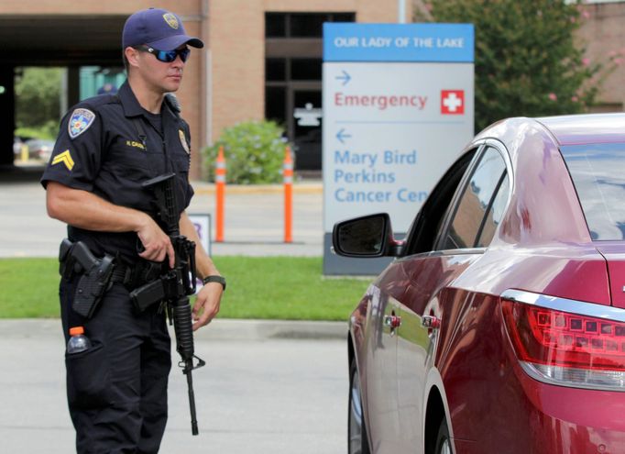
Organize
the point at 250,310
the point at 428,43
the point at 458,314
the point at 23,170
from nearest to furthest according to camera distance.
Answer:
the point at 458,314 < the point at 250,310 < the point at 428,43 < the point at 23,170

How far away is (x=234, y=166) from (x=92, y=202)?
2691 cm

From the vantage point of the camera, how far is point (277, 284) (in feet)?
41.4

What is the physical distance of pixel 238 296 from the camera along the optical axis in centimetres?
1168

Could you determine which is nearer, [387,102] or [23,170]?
[387,102]

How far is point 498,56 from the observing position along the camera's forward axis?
31.4 m

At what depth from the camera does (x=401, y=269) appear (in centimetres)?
461

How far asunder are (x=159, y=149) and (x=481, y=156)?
1.18 meters

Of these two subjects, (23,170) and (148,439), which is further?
(23,170)

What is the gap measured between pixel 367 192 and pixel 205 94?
21.4 metres

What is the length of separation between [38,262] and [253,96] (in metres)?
20.3

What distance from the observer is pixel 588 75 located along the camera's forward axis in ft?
104

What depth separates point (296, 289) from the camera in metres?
12.3

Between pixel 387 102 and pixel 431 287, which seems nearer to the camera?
pixel 431 287

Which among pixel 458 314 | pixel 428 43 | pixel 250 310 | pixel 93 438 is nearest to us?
pixel 458 314

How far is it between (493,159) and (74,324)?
5.15 ft

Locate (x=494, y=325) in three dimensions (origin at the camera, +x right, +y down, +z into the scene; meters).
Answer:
(0.44, 0.24, 3.02)

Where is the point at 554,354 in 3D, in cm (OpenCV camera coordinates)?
(54, 29, 282)

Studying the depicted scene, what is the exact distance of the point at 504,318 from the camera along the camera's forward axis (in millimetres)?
2973

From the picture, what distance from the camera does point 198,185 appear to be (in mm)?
31500

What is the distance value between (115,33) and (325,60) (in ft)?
91.1

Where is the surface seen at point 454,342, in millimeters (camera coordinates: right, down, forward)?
(374, 305, 3318)

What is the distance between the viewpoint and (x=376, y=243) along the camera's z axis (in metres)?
4.98
